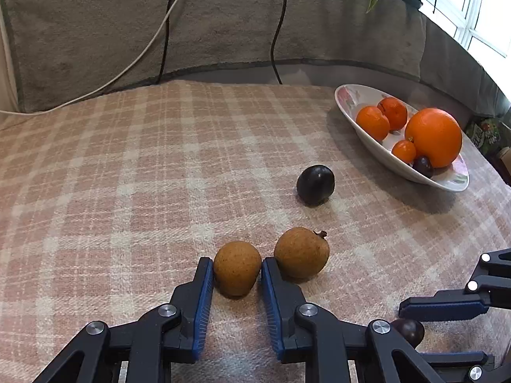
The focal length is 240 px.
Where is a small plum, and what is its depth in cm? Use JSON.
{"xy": [423, 166], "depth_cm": 17.9}
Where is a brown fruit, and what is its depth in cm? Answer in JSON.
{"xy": [237, 268], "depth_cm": 10.8}
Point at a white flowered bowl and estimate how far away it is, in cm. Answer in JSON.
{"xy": [344, 98], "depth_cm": 22.4}
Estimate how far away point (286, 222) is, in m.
0.149
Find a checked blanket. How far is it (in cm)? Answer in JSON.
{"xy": [105, 185], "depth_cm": 15.1}
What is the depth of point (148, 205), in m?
0.146
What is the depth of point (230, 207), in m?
0.152
